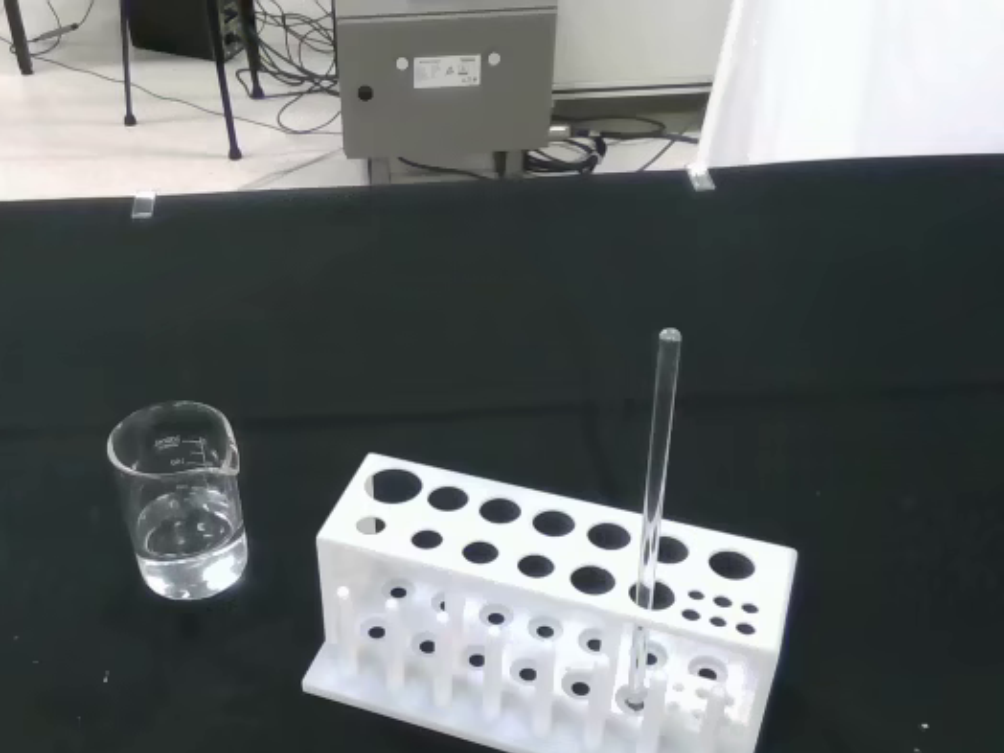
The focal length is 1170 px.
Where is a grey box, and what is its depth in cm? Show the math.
Position in the image: (449, 79)
Edge pixels: (342, 79), (550, 79)
Size in pixels = 550 - 342 = 208 px
Real size ≈ 44.8 cm
Depth = focal length * real size / size in pixels = 1170 * 44.8 / 208 = 252.0 cm
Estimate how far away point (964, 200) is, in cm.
101.8
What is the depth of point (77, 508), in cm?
74.4
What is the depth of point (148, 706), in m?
0.624
